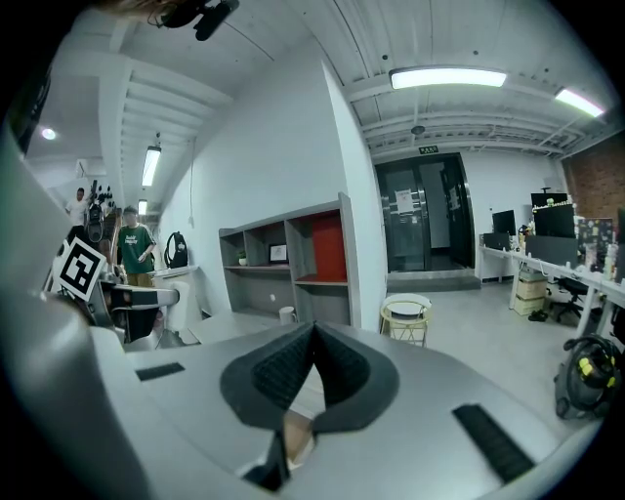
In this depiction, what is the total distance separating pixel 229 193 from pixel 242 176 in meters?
0.200

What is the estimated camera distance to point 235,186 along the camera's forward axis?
39.66 inches

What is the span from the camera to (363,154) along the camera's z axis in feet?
4.216

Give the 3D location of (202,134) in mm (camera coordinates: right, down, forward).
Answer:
(-1504, -1529, 1388)

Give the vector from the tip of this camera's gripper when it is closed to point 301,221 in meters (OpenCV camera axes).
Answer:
(-0.059, -0.181, 0.573)

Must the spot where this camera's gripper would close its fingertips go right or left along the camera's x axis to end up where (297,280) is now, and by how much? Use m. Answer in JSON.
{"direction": "left", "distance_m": 0.072}

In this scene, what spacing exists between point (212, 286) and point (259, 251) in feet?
3.327

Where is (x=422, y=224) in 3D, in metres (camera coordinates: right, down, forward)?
(2.197, -0.508, 2.644)

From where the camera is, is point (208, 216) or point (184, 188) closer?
point (208, 216)

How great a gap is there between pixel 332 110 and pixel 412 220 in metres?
2.869

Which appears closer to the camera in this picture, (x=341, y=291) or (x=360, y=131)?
(x=341, y=291)

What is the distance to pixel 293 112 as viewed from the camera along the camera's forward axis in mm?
709

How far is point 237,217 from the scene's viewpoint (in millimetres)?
1016

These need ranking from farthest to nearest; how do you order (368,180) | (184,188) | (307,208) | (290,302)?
(184,188) → (368,180) → (290,302) → (307,208)

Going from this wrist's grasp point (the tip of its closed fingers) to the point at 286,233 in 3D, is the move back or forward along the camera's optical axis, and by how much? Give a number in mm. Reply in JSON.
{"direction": "forward", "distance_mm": 520}

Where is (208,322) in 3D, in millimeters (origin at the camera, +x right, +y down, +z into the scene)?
(-704, 488, 791)

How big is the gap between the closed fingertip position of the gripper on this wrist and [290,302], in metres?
0.795

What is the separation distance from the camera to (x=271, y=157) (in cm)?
80.9

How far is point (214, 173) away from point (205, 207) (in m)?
0.366

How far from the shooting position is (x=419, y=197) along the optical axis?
2.601 m

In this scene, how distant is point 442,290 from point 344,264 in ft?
9.350

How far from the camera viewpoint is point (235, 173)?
100.0 centimetres

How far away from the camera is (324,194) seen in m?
0.673

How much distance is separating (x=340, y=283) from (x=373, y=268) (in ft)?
2.144

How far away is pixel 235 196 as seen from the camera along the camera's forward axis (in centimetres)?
101.5

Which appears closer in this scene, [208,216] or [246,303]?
[246,303]

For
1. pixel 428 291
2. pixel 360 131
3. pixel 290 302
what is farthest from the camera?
pixel 428 291
